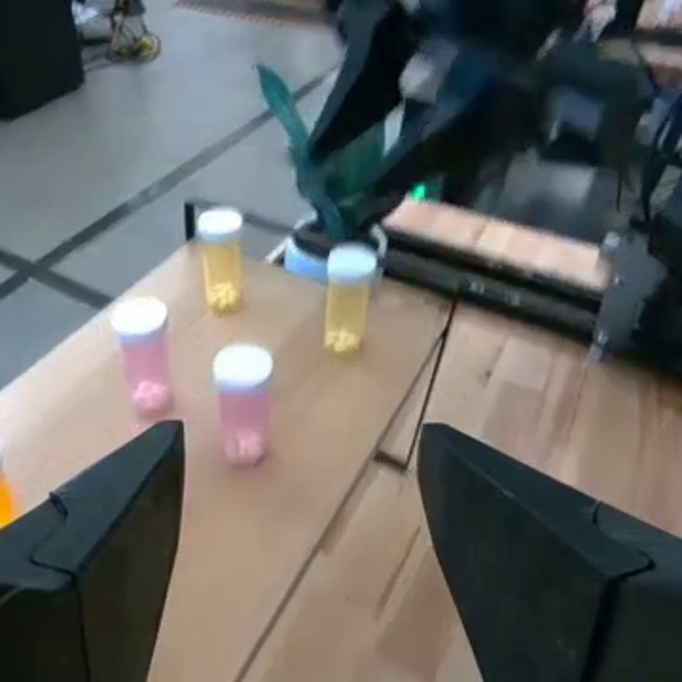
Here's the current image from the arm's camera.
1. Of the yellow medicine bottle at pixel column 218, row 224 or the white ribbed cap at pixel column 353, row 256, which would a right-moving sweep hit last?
the white ribbed cap
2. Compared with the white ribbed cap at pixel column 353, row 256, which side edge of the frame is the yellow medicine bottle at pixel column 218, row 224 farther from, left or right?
right
